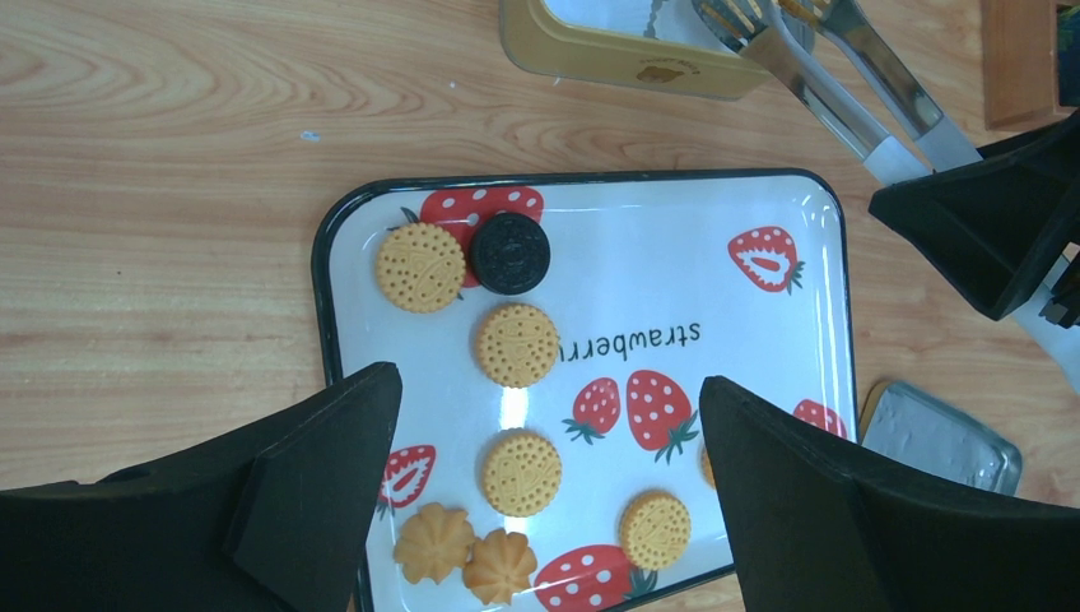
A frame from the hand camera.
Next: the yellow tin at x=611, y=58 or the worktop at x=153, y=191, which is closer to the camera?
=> Going with the worktop.
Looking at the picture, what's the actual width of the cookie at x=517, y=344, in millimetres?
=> Approximately 49 mm.
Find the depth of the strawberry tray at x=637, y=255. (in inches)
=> It's roughly 13.8 in from the lens.
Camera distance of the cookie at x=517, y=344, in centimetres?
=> 31.2 cm or so.
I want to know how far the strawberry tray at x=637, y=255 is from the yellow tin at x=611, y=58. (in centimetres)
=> My estimate is 11.7 cm.
